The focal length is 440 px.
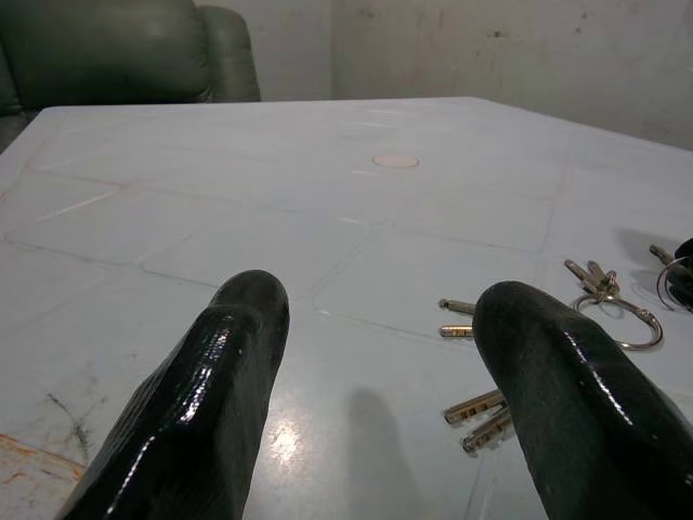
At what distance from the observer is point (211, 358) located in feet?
0.217

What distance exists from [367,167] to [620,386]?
0.407 metres

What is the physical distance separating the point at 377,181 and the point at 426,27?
3.034ft

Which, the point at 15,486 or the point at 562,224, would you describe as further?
the point at 562,224

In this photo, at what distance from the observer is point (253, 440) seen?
79 mm

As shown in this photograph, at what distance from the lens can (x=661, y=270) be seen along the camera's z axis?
0.281 metres

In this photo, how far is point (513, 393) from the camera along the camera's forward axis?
0.088m

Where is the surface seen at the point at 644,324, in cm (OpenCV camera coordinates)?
(15.4, 3.4, 23.2)

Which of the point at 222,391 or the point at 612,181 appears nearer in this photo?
the point at 222,391

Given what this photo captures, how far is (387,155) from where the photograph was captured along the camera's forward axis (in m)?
0.497

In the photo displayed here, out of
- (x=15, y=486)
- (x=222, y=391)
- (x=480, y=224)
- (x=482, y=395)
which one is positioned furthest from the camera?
(x=480, y=224)

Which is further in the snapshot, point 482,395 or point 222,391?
point 482,395

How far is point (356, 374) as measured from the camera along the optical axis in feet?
0.641

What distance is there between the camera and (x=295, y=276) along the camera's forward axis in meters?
0.262

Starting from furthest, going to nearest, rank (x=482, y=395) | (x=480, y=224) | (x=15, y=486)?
(x=480, y=224), (x=482, y=395), (x=15, y=486)

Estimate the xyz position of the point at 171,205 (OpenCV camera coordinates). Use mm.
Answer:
(-145, -44, 352)

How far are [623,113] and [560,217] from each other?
62.6 centimetres

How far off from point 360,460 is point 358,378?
40mm

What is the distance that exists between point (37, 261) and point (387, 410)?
0.234 m

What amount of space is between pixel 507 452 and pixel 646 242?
0.762 ft

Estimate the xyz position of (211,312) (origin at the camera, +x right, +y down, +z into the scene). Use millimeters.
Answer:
(-25, 9, 77)

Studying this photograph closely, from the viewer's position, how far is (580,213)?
36.0 centimetres

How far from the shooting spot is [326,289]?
0.825 ft
